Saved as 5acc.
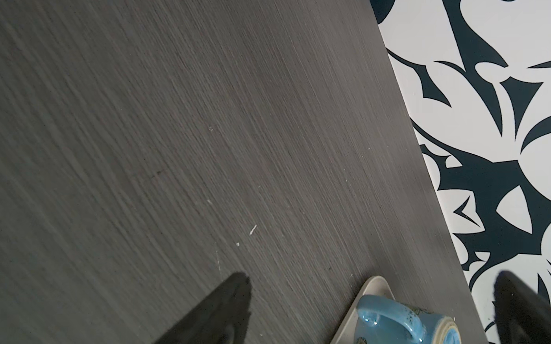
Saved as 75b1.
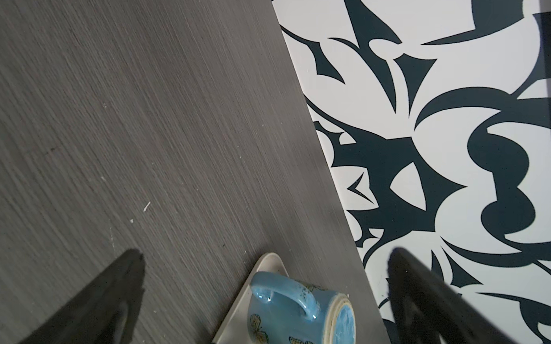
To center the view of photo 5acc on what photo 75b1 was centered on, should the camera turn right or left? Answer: Right
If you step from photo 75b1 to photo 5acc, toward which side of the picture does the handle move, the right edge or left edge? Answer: Right edge
